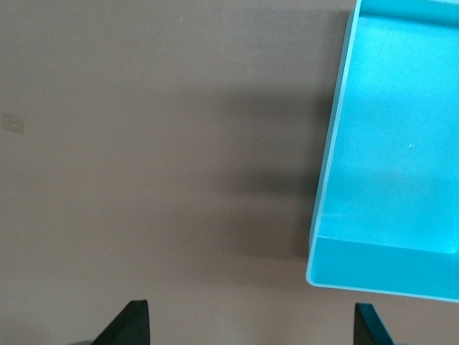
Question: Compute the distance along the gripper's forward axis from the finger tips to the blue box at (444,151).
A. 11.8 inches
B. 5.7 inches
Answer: A

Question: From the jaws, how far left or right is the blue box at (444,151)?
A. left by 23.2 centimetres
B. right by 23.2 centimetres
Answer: B

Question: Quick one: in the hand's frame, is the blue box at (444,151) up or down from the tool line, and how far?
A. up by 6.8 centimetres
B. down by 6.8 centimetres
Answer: A

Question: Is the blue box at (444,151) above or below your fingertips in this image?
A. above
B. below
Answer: A

